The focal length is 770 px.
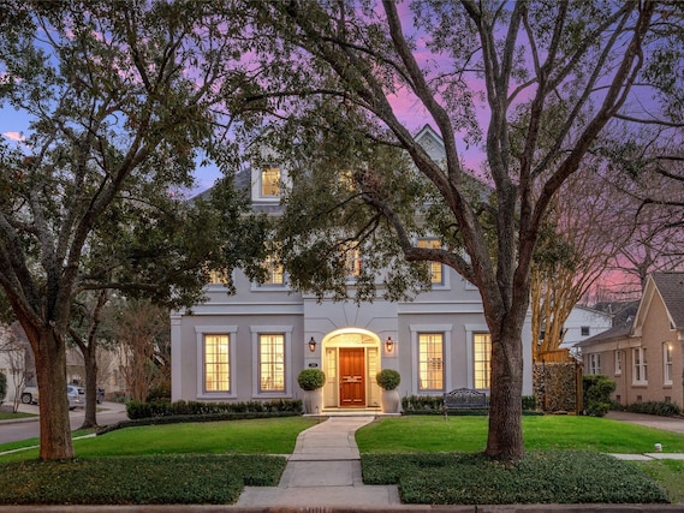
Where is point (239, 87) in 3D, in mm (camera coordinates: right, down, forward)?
(-1602, -2659, 12176)

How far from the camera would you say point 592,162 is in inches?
658

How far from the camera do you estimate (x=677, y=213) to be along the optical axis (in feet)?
41.4

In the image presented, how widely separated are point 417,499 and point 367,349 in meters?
17.4

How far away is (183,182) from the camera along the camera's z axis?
15789 mm

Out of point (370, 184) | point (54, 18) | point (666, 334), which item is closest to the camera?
point (54, 18)

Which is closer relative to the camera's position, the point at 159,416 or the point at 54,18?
the point at 54,18

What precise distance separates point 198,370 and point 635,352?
20621 mm

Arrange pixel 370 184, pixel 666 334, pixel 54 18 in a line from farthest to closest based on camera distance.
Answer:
pixel 666 334, pixel 370 184, pixel 54 18

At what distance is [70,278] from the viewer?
538 inches

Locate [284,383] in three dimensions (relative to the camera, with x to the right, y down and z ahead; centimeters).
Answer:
(-203, 449, 2732)

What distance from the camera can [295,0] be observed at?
11.7 meters

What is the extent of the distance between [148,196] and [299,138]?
498 centimetres

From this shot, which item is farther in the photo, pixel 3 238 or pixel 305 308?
pixel 305 308

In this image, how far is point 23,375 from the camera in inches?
1727

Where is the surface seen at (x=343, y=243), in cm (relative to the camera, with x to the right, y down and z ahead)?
(3, -30, 1746)

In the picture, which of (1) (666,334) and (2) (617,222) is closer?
(2) (617,222)

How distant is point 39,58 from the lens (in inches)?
567

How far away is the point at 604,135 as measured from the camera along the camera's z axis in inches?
735

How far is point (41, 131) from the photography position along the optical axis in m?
15.3

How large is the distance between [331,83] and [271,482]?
671 cm

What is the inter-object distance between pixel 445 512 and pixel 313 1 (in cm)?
753

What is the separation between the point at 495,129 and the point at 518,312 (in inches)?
132
